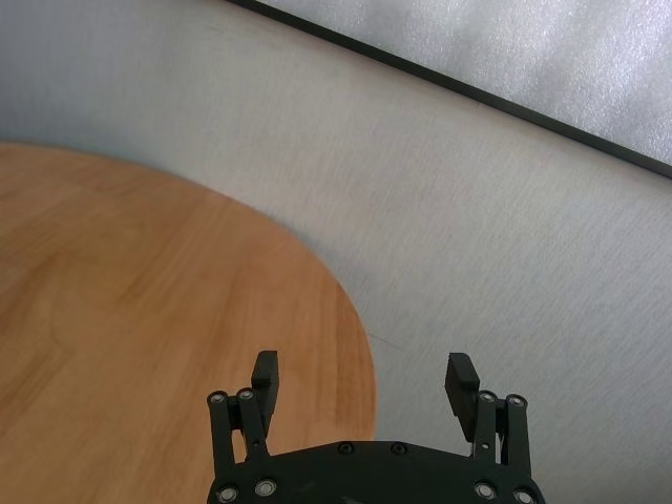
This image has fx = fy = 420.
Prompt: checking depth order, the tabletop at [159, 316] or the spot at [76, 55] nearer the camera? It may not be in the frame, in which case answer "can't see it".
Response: the tabletop at [159, 316]

